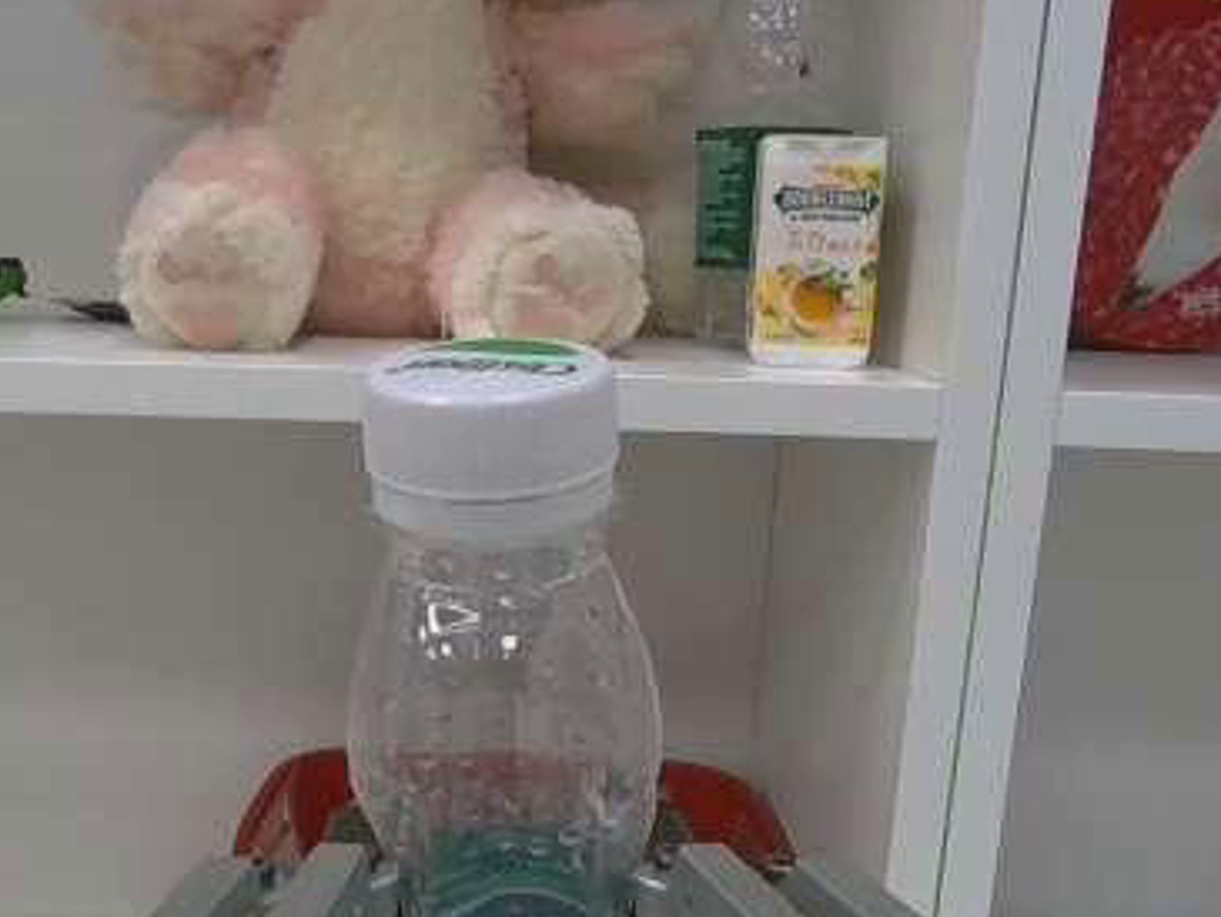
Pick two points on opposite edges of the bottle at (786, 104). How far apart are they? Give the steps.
Physical size ~ 6.2 cm
Endpoints: (694, 106), (847, 103)
Size in pixels = sqrt((847 - 694)**2 + (106 - 103)**2) = 153 px
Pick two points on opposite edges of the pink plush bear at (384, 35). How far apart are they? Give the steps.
Physical size ~ 22.7 cm
Endpoints: (122, 35), (687, 35)
Size in pixels = 687 - 122 = 565 px
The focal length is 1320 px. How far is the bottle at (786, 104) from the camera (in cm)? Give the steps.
Distance from the camera = focal length * physical size / size in pixels = 1320 * 6.2 / 153 = 53.5 cm
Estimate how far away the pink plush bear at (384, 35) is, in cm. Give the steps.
Distance from the camera = focal length * physical size / size in pixels = 1320 * 22.7 / 565 = 53.0 cm
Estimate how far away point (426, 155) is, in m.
0.513
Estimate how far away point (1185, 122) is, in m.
0.549
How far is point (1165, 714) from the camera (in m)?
0.690
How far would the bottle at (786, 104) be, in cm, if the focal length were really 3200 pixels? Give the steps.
Distance from the camera = focal length * physical size / size in pixels = 3200 * 6.2 / 153 = 129.7 cm
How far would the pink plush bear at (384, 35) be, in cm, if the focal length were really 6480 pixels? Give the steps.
Distance from the camera = focal length * physical size / size in pixels = 6480 * 22.7 / 565 = 260.3 cm
